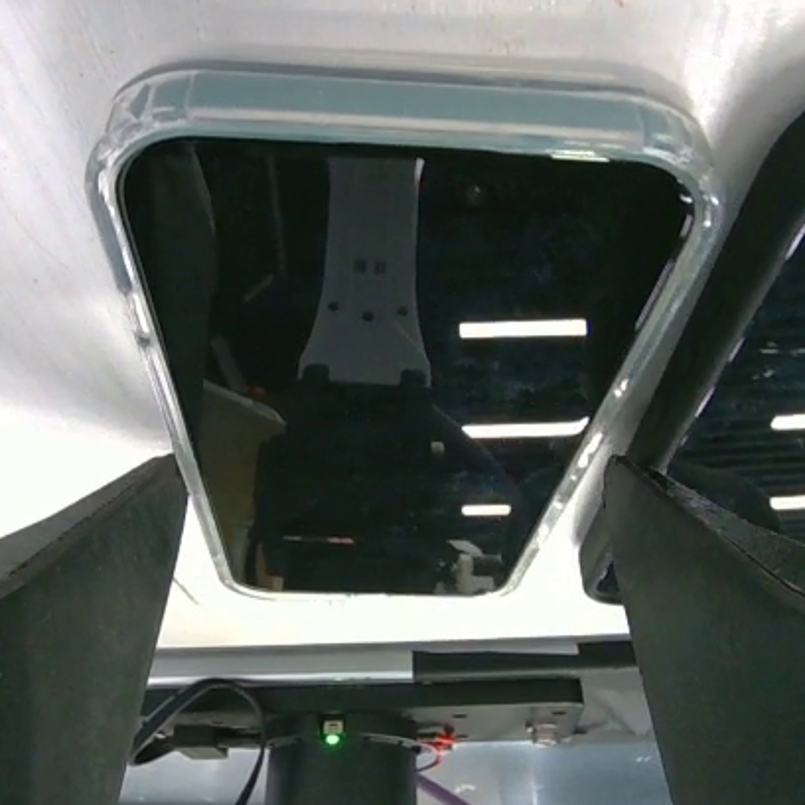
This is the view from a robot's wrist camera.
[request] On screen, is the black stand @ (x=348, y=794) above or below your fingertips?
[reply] below
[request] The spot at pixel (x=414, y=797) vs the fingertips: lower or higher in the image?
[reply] lower
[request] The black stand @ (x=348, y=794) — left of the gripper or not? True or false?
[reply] true
